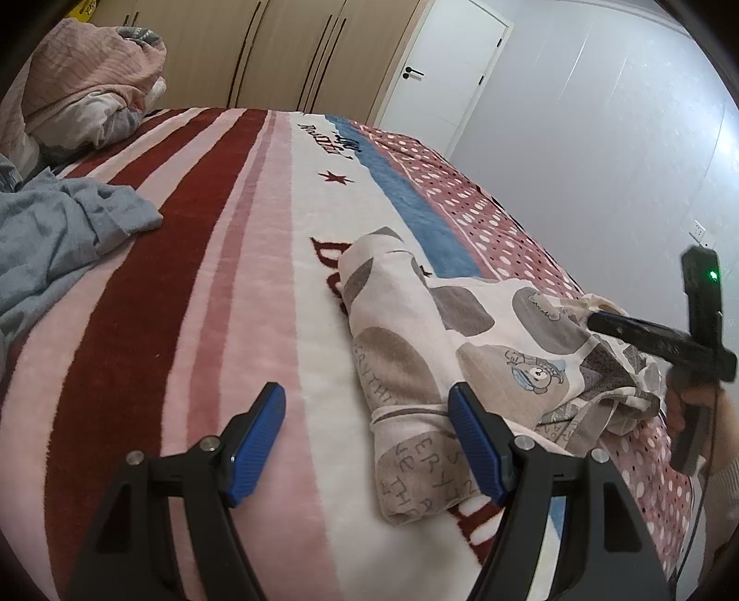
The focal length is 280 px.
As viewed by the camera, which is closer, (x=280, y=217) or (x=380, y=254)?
(x=380, y=254)

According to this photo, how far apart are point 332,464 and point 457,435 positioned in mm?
62

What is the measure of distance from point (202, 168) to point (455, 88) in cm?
256.1

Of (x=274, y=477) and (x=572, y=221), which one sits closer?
(x=274, y=477)

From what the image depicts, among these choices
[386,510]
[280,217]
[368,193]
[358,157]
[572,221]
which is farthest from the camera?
[572,221]

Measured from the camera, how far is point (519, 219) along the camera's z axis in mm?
1765

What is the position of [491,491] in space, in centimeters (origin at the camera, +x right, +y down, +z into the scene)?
(3.6, 5.2, 6.4)

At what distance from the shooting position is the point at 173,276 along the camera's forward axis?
166 millimetres

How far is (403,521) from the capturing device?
103 mm

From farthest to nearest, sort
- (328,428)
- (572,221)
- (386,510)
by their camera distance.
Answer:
(572,221) → (328,428) → (386,510)

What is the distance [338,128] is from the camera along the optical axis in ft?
2.27

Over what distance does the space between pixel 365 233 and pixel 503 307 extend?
15.6 cm

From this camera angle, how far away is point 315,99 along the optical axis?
129.7 cm

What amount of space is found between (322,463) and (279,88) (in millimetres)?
1775

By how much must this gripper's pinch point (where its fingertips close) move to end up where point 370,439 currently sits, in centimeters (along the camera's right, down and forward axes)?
(0.2, 3.2, 0.7)

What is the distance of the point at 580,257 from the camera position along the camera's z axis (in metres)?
1.34

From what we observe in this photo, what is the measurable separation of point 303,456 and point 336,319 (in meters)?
0.10

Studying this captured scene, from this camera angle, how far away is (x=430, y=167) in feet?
2.15

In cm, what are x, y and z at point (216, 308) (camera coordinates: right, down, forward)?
(-9.6, -0.2, 16.2)

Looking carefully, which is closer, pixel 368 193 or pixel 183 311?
pixel 183 311

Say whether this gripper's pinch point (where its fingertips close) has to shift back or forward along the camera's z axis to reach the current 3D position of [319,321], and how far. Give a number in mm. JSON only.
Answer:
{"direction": "forward", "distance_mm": 54}

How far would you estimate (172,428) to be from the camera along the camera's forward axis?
0.10 metres

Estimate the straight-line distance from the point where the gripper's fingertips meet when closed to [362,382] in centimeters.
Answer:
2.0

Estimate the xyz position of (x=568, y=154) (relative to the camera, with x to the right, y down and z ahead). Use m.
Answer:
(1.321, -1.032, 1.298)

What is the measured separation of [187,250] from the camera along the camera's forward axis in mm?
190

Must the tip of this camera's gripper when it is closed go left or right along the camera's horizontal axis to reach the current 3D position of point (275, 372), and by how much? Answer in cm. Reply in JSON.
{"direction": "left", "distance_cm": 5.0}

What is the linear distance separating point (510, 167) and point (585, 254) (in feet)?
3.04
